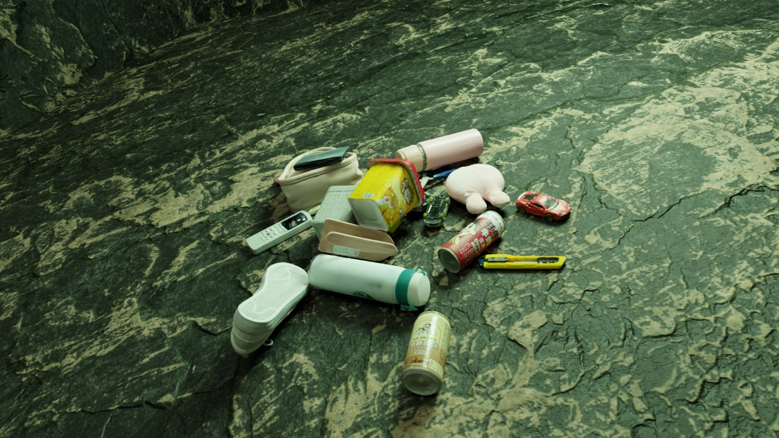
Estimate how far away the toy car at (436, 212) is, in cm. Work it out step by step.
Edges: (444, 193), (429, 227)
Real span across the view ≈ 7.5 cm
Span in the image = √((444 - 429)² + (227 - 193)²) = 37 px
Focal length ≈ 560 px
Distance from the camera = focal length × real span / span in the image = 560 × 7.5 / 37 = 113.5 cm
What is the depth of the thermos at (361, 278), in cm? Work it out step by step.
Edges: (307, 272), (430, 292)
Real span across the view ≈ 21.8 cm
Span in the image = √((430 - 307)² + (292 - 272)²) = 125 px
Distance from the camera = focal length × real span / span in the image = 560 × 21.8 / 125 = 97.7 cm
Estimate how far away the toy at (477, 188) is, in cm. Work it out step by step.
Edges: (447, 194), (503, 177)
Real span across the view ≈ 11.9 cm
Span in the image = √((503 - 447)² + (194 - 177)²) = 59 px
Distance from the camera = focal length × real span / span in the image = 560 × 11.9 / 59 = 112.9 cm
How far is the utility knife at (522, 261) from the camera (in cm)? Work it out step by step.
Edges: (478, 261), (564, 263)
Real span across the view ≈ 14.9 cm
Span in the image = √((564 - 478)² + (263 - 261)²) = 86 px
Distance from the camera = focal length × real span / span in the image = 560 × 14.9 / 86 = 97.0 cm
